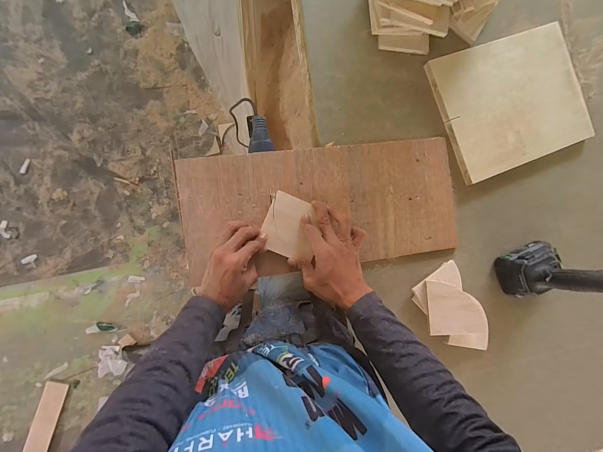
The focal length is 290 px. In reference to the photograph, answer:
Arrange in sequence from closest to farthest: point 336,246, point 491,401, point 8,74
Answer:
point 336,246
point 491,401
point 8,74

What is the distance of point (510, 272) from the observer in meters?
0.532

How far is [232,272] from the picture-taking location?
1.312 feet

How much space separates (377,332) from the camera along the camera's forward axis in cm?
39.2

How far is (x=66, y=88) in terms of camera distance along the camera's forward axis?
1.076 metres

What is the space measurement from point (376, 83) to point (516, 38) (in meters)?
0.301

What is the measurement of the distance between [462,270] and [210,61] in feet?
3.891

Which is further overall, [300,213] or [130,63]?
[130,63]

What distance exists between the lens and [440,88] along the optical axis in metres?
0.538

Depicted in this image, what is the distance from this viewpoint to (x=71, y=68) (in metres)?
1.083

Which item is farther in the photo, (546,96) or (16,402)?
(16,402)

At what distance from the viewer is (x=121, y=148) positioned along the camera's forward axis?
1.133 meters

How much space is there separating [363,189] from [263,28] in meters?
1.027

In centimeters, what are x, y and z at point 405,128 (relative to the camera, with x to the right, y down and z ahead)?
(19.7, -18.6, 54.2)

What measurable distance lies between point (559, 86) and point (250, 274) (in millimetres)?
702

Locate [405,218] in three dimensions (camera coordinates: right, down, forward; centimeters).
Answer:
(19.5, -1.3, 53.4)

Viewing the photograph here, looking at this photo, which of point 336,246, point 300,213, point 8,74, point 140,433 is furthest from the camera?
point 8,74

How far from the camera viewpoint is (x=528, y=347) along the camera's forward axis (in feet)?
1.928

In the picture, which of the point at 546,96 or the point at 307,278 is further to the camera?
the point at 546,96

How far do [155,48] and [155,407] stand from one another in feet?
4.275

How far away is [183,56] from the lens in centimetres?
116.4

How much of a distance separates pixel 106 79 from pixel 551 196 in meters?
1.472

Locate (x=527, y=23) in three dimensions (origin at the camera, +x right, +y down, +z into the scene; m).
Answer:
(0.463, -0.416, 0.586)
